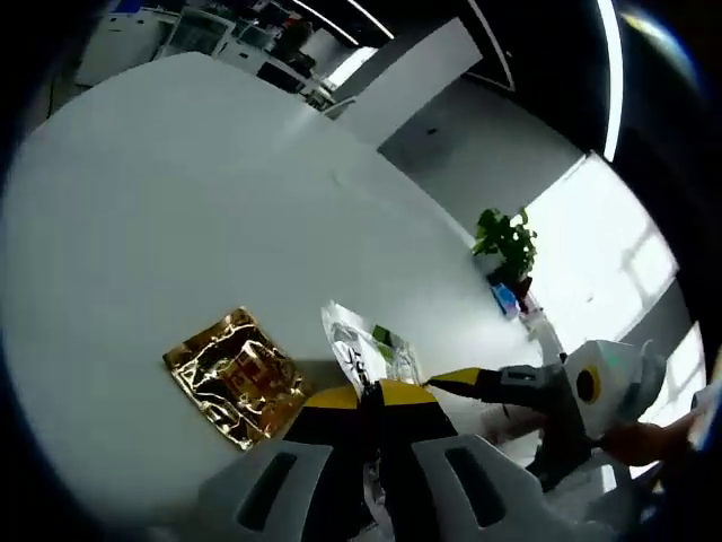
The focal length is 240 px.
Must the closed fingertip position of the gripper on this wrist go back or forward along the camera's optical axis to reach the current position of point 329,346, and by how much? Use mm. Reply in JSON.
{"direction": "forward", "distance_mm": 37}

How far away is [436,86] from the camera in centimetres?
215.7

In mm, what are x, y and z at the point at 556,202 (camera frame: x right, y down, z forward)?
(2047, -730, 1879)

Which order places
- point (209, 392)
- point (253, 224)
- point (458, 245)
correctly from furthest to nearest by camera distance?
point (458, 245) → point (253, 224) → point (209, 392)

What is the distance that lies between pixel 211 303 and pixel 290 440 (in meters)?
0.094

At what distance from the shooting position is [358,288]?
0.230 metres

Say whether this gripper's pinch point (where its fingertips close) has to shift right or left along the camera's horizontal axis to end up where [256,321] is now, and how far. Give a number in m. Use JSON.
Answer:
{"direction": "left", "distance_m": 0.063}

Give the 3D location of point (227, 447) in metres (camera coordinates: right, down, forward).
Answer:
(-0.064, 0.081, 0.073)

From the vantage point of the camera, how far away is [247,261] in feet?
0.505

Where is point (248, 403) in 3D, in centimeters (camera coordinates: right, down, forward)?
(-5.9, 6.7, 9.6)

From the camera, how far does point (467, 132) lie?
255.3 centimetres

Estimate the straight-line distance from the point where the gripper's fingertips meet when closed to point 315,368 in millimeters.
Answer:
36

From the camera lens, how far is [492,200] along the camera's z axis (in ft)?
7.740

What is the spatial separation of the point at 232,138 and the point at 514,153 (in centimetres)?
300.7

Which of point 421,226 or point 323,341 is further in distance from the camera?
point 421,226

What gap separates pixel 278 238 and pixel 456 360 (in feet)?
0.836

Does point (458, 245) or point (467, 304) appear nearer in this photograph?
point (467, 304)

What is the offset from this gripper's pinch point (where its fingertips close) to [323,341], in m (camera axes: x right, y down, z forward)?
(-0.027, -0.001, 0.035)

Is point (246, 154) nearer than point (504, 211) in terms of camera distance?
Yes

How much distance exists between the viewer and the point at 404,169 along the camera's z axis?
10.195ft

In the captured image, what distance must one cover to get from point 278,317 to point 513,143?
3157mm

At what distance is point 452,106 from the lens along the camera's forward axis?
8.808 ft

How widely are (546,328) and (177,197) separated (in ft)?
8.725

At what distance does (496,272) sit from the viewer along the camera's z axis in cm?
99.9

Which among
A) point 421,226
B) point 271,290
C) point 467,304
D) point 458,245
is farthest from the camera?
point 458,245

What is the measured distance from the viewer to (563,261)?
1.816 meters

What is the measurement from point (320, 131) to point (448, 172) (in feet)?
8.537
